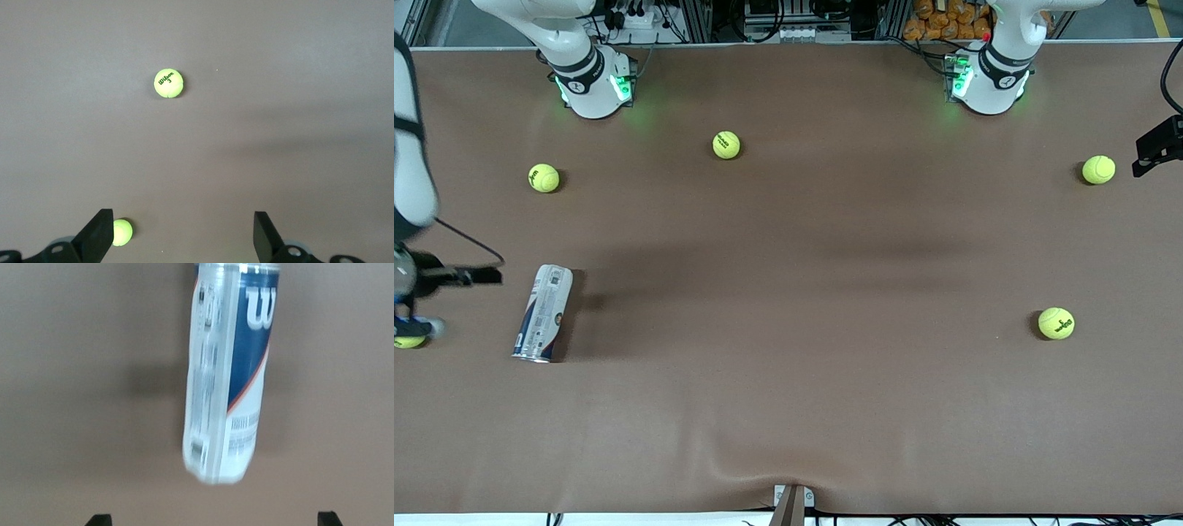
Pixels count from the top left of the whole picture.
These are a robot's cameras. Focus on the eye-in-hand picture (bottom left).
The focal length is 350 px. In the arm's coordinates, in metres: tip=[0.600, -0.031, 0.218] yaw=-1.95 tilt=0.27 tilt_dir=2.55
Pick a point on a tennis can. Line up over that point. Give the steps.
Tennis can: pixel (228, 371)
Spot straight below the gripper: (234, 395)
Error right in the image ~ -0.005 m
Error up in the image ~ 0.023 m
Image right, in the arm's axes = (cos(yaw), sin(yaw)) = (cos(-1.95), sin(-1.95)) = (-0.370, -0.929)
Image up, in the arm's axes = (-sin(yaw), cos(yaw)) = (0.929, -0.370)
Move = error right * image right + error up * image up = -0.005 * (-0.370, -0.929) + 0.023 * (0.929, -0.370) = (0.023, -0.004) m
Target = tip + move = (0.600, -0.031) + (0.023, -0.004) = (0.623, -0.035) m
Length of the move = sqrt(0.023**2 + (-0.004)**2) = 0.023 m
Lined up already (within 0.02 m)? 0.023 >= 0.02, so no
